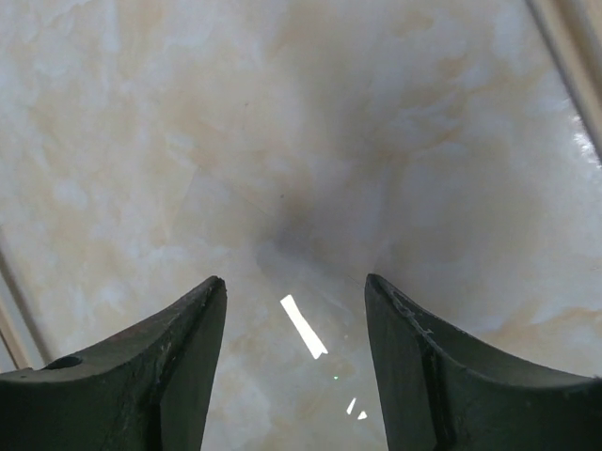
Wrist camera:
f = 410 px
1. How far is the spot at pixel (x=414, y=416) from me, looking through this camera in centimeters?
8.9
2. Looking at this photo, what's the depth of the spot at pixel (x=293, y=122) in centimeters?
15.2
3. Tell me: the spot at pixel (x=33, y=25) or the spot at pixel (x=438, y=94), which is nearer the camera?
spot at pixel (x=438, y=94)
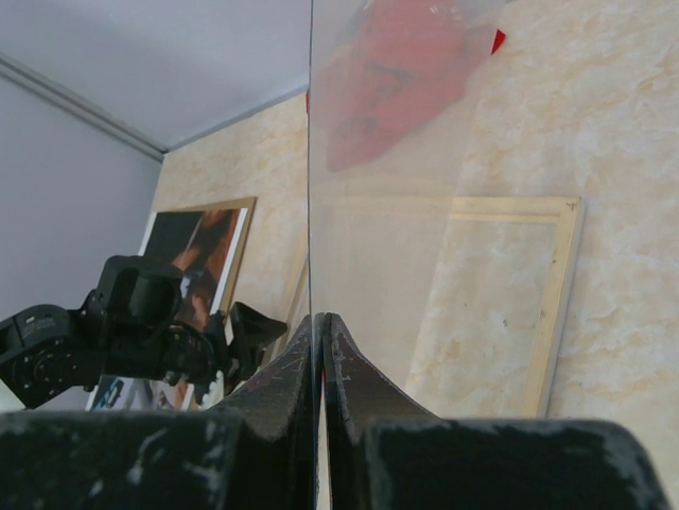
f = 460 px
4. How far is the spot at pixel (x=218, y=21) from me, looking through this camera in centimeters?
69.1
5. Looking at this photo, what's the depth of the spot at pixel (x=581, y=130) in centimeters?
45.6
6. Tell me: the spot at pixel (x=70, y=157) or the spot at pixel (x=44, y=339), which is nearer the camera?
spot at pixel (x=44, y=339)
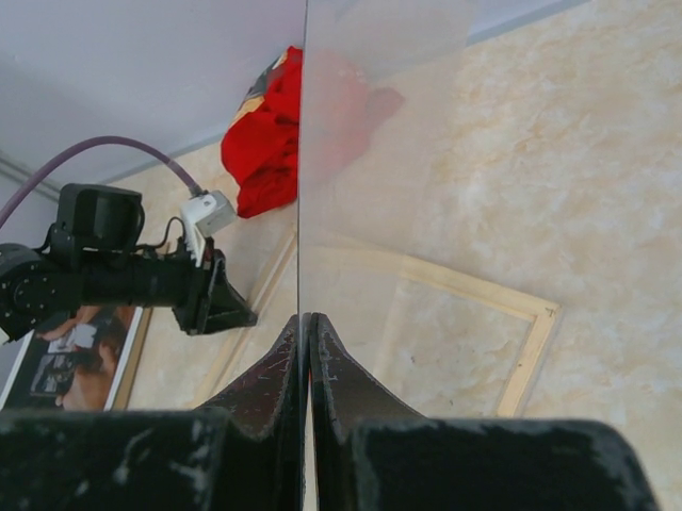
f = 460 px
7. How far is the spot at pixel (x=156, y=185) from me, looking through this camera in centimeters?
81.3
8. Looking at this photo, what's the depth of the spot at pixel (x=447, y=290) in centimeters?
48.4
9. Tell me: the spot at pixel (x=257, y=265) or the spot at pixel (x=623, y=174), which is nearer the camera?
spot at pixel (x=623, y=174)
